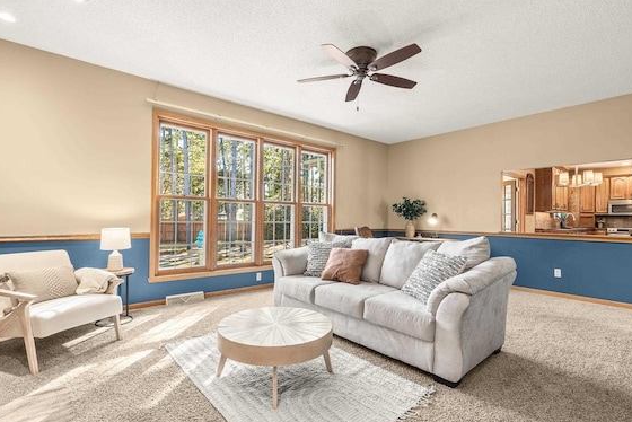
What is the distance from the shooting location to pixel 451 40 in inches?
117

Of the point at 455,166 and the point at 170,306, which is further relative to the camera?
the point at 455,166

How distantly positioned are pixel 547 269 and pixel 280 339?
15.5 ft

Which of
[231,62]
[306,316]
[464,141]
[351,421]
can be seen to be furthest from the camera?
[464,141]

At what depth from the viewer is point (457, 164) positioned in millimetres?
5963

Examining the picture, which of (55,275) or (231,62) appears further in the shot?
(231,62)

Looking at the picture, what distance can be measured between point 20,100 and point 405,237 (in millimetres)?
6030

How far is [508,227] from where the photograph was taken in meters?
6.23

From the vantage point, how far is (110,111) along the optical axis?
3.70 m

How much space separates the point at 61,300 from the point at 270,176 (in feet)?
10.6

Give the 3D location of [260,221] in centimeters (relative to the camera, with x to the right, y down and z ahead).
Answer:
(-87, 17, 504)

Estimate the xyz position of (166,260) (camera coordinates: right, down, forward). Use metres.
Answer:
(-1.96, 0.65, 4.20)

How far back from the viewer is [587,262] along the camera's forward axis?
14.9 feet

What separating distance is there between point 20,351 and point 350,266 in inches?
114

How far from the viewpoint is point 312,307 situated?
3168mm

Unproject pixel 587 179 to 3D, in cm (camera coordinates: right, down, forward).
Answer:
(513, -58, 617)

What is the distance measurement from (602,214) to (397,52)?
6.75m

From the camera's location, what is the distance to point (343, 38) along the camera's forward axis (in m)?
2.95

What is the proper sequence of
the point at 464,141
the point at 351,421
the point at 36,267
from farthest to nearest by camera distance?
the point at 464,141
the point at 36,267
the point at 351,421

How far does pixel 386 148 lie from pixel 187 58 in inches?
186

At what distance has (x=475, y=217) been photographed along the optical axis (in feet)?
18.8

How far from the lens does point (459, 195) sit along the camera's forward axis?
5.94m
